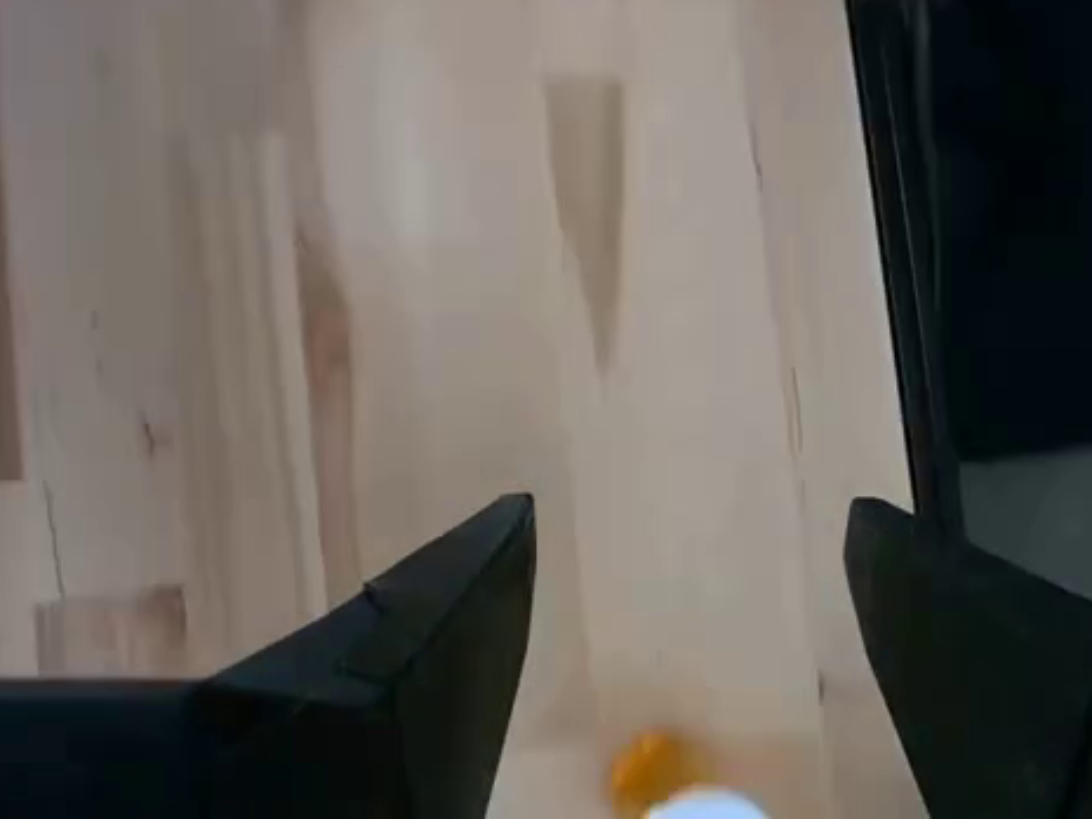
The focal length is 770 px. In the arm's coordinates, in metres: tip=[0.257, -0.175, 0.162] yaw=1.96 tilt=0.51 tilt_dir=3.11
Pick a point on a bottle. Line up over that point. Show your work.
Bottle: at (667, 782)
Where the gripper would land: (557, 508)
Error right in the image ≈ 0.040 m
Error up in the image ≈ -0.101 m
Image right, in the arm's axes = (cos(yaw), sin(yaw)) = (cos(1.96), sin(1.96)) = (-0.379, 0.925)
Image up, in the arm's axes = (-sin(yaw), cos(yaw)) = (-0.925, -0.379)
Move = error right × image right + error up × image up = 0.040 × (-0.379, 0.925) + (-0.101) × (-0.925, -0.379) = (0.078, 0.075) m
Goal = tip + move = (0.257, -0.175) + (0.078, 0.075) = (0.335, -0.100) m
Length of the move = √(0.078² + 0.075²) = 0.108 m
Lined up before the move (within 0.02 m)? 0.108 ≥ 0.02, so no
